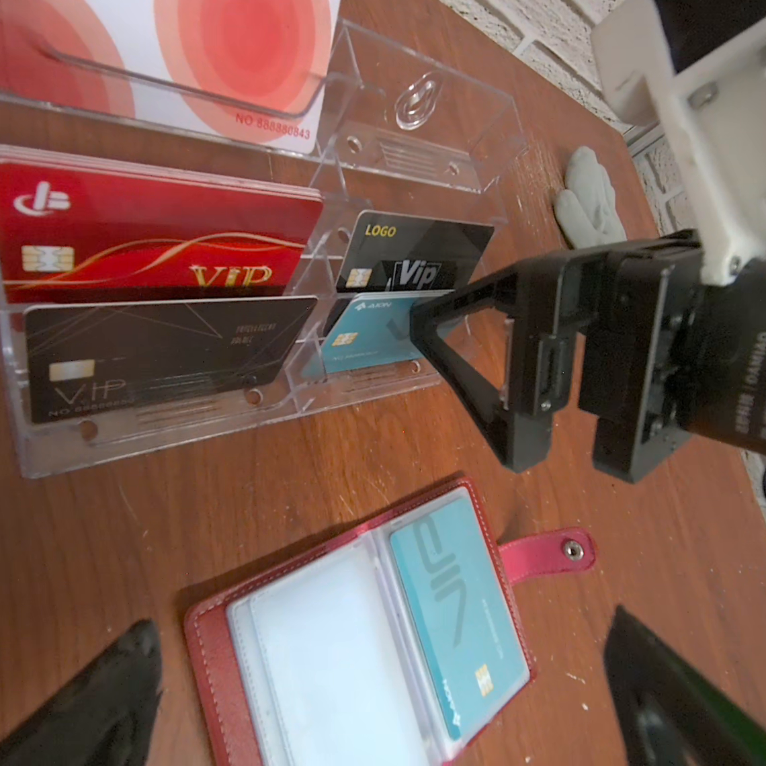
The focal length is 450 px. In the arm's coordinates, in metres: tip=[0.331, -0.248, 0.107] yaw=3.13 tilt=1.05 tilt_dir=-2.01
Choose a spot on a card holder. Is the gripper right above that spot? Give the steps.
Card holder: pixel (206, 630)
Going straight down, the gripper lands at: (237, 629)
Gap right in the picture ≈ -0.009 m
Gap up in the picture ≈ 0.000 m
Picture right, in the arm's axes = (cos(yaw), sin(yaw)) = (cos(3.13), sin(3.13)) = (-1.000, 0.012)
Picture up, in the arm's axes = (-sin(yaw), cos(yaw)) = (-0.012, -1.000)
Move = gap right × picture right + gap up × picture up = -0.009 × (-1.000, 0.012) + 0.000 × (-0.012, -1.000) = (0.009, 0.000) m
Target = tip + move = (0.331, -0.248) + (0.009, 0.000) = (0.340, -0.248) m
Distance to move = √(0.009² + 0.000²) = 0.009 m
Lined up (within 0.02 m)? 0.009 < 0.02, so yes
